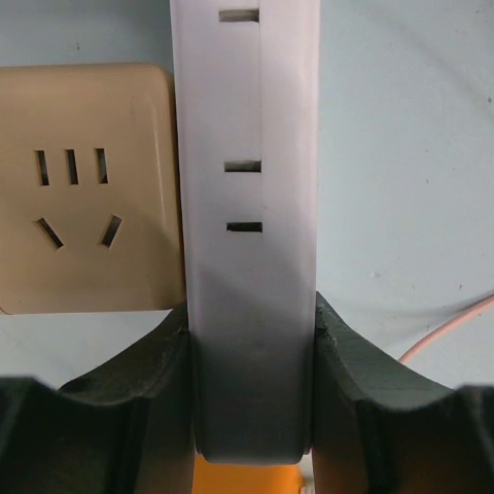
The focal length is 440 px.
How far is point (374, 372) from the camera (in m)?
0.081
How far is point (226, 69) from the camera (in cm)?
8.8
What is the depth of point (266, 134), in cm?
9.1
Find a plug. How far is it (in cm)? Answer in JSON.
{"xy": [39, 143], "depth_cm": 9.1}
